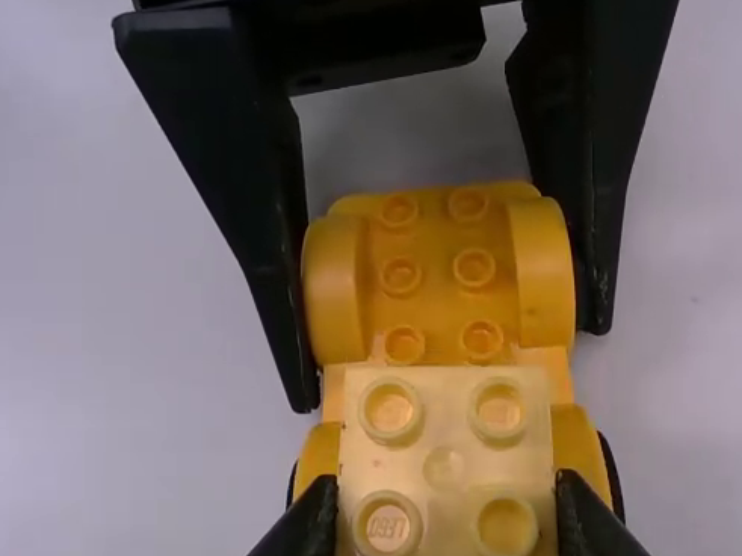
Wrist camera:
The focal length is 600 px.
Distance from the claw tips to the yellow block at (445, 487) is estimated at 1 centimetre.
